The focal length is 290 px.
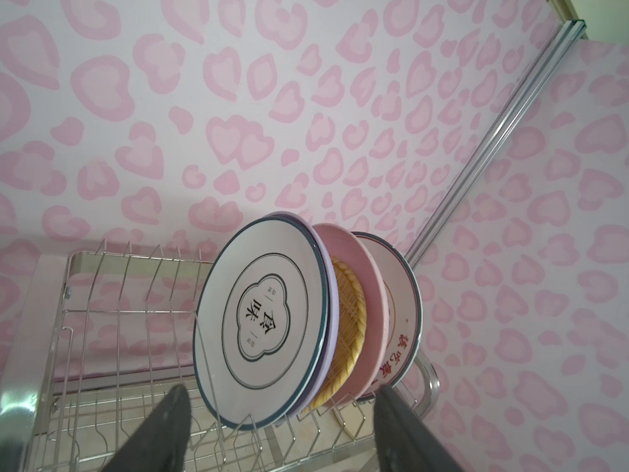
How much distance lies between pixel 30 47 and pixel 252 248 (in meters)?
0.320

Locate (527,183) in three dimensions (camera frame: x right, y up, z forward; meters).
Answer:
(0.481, 0.112, 0.733)

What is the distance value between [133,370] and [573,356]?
35.54 inches

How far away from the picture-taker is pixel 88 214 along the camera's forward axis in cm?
39.5

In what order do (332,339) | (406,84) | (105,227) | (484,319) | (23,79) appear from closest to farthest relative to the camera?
(332,339)
(23,79)
(105,227)
(406,84)
(484,319)

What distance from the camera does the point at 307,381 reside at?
23.1 cm

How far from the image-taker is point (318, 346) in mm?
235

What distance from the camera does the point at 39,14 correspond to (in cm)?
27.5

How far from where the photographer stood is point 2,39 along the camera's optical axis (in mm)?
268

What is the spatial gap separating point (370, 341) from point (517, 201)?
633 mm

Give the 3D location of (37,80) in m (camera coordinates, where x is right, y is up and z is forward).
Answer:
(-0.319, 0.168, 0.298)

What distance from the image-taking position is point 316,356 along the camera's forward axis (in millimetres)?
231

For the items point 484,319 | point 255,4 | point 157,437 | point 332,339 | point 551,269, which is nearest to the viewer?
point 157,437

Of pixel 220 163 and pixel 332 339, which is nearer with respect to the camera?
pixel 332 339

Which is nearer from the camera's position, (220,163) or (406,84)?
(220,163)

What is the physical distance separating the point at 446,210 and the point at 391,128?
32.2 cm

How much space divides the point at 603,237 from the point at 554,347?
0.224 metres

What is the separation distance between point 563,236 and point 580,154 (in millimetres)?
160

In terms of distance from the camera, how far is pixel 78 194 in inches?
14.77

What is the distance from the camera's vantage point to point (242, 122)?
45.2cm

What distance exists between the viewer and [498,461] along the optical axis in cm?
71.5

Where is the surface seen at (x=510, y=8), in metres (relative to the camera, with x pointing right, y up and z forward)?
(0.371, 0.409, 0.609)

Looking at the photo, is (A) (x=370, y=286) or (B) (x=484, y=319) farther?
(B) (x=484, y=319)
